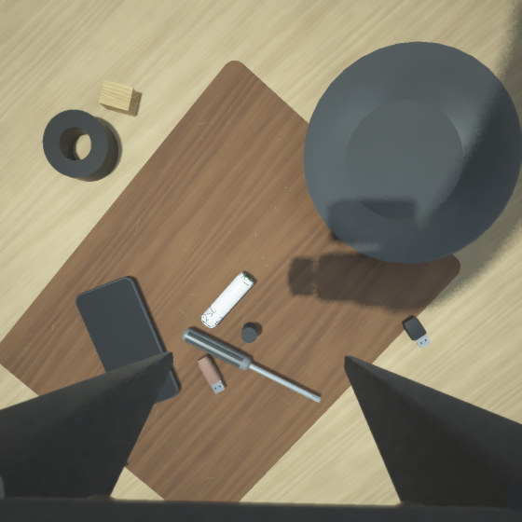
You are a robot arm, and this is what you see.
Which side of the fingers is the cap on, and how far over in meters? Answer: 0.011 m left
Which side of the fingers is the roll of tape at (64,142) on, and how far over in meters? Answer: 0.198 m left
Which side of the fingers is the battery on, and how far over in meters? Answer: 0.034 m left
